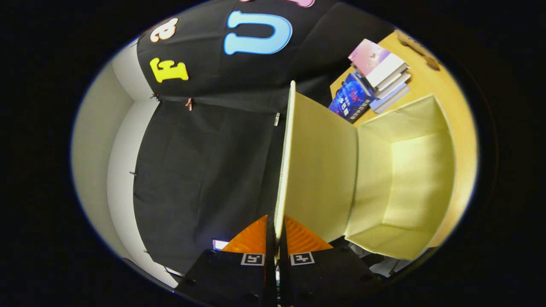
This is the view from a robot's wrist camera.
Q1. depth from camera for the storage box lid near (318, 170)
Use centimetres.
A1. Estimated at 18.8 cm.

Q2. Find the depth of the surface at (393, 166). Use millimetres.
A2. 264 mm.

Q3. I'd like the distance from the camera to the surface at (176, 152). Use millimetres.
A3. The surface at (176, 152) sits about 772 mm away.

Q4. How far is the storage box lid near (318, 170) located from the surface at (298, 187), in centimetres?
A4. My estimate is 4.2 cm.

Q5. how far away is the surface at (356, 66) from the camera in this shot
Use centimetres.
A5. About 33.9 cm from the camera.

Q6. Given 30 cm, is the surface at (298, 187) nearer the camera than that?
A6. Yes

